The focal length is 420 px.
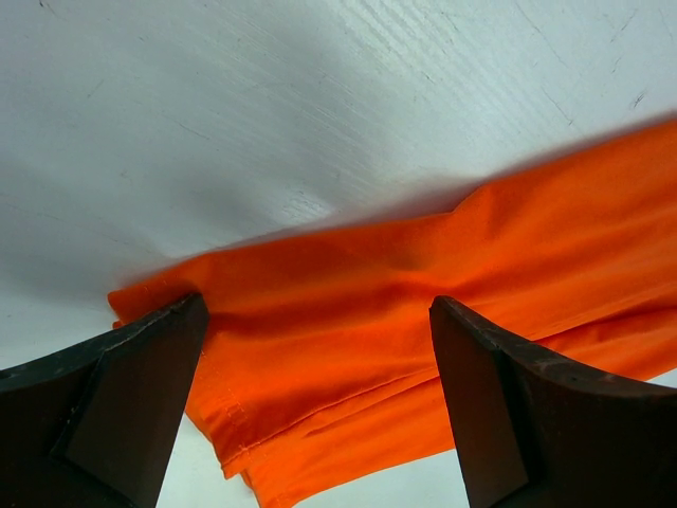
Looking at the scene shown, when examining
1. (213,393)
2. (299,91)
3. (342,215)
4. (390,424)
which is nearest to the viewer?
(299,91)

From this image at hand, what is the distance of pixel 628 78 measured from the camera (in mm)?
139

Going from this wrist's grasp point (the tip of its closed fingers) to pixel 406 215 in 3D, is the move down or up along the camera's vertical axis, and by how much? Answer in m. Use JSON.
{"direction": "up", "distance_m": 0.032}

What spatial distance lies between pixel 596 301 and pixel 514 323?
0.046 metres

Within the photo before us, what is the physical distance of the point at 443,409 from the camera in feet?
0.829

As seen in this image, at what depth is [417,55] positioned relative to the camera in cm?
11.5

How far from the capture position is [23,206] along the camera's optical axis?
112 millimetres

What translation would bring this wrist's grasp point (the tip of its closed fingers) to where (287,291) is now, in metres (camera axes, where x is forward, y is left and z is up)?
(0.001, 0.010, 0.005)

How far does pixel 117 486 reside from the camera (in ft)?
0.301

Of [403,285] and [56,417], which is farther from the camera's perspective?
[403,285]

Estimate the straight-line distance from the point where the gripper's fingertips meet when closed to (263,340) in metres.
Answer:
0.028

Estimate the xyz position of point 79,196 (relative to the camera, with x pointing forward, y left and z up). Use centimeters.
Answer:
(11.5, 7.0, 1.7)

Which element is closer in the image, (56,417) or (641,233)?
(56,417)

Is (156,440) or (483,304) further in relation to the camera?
(483,304)

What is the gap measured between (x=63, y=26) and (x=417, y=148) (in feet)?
0.323

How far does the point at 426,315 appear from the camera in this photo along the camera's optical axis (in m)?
0.185

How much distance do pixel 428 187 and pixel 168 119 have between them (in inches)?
3.41

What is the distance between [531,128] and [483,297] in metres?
0.072

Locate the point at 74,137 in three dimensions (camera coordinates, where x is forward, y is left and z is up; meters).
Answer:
(0.105, 0.065, 0.031)

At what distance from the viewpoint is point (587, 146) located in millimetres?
153

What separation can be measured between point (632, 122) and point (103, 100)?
175 millimetres

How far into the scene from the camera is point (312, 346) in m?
0.175

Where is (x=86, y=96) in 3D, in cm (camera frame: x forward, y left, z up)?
(9.9, 5.9, 3.9)

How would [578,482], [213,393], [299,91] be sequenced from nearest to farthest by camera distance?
1. [578,482]
2. [299,91]
3. [213,393]

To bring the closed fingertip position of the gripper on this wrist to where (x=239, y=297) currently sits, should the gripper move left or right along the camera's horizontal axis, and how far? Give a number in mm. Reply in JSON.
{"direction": "left", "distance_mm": 27}

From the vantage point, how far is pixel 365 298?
16.2 centimetres

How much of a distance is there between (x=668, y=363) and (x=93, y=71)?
0.371m
